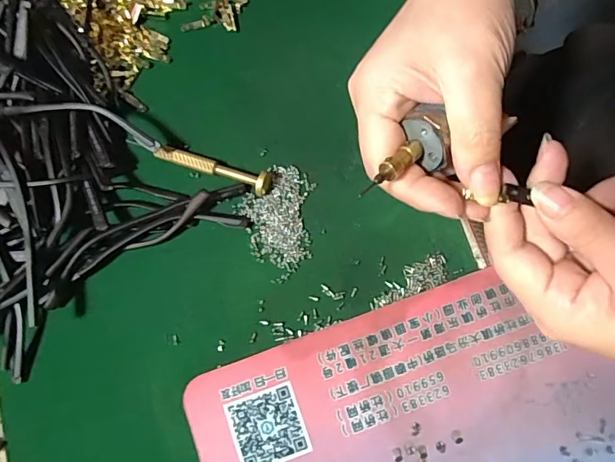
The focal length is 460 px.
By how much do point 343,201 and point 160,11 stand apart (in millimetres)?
180

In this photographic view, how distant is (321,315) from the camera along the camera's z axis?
0.267 metres

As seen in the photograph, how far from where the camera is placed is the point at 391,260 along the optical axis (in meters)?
0.270

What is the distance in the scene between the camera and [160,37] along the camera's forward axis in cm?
31.0

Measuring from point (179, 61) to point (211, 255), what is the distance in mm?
133

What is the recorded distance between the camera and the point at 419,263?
268 mm

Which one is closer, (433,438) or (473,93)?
(473,93)

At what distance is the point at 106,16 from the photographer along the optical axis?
1.009ft

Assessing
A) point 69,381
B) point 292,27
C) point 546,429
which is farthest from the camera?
point 292,27

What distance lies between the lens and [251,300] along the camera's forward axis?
0.892ft

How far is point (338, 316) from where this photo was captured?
0.871 ft

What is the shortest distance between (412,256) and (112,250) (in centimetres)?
17.7

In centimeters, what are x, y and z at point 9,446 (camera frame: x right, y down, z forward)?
(-16.4, 11.8, 26.4)

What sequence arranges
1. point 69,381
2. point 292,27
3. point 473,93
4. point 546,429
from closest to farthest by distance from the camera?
point 473,93 → point 546,429 → point 69,381 → point 292,27

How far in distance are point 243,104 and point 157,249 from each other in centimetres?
10.7

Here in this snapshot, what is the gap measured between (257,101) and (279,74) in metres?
0.023

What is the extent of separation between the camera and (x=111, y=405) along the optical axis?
10.45 inches

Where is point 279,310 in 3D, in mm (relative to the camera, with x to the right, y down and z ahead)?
(-16, 47, 270)

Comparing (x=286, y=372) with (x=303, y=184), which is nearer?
(x=286, y=372)

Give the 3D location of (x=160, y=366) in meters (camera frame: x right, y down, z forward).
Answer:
(-0.083, 0.077, 0.268)

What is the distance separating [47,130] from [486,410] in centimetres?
30.1

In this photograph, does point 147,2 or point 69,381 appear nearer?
point 69,381

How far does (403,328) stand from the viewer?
25.8 centimetres
